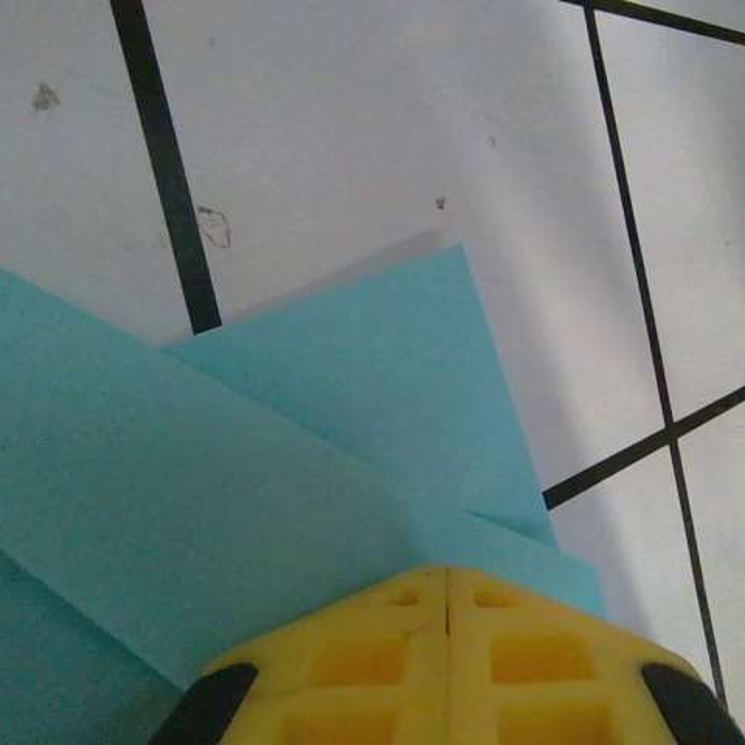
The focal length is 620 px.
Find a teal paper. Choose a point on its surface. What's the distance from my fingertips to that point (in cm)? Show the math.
Where the fingertips would meet: pixel (439, 599), depth: about 9.4 cm
Teal paper: pixel (187, 516), depth: about 7.3 cm
Forward = object depth - fingertip depth = 7.3 - 9.4 = -2.1 cm
Right of the fingertips: about -3.0 cm
Down from the fingertips: about -1.8 cm
Total distance = sqrt(forward^2 + right^2 + down^2) = sqrt((-2.1)^2 + (-3.0)^2 + (-1.8)^2) = 4.1 cm
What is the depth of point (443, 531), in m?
0.09
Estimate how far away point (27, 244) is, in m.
0.07
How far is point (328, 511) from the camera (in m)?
0.08
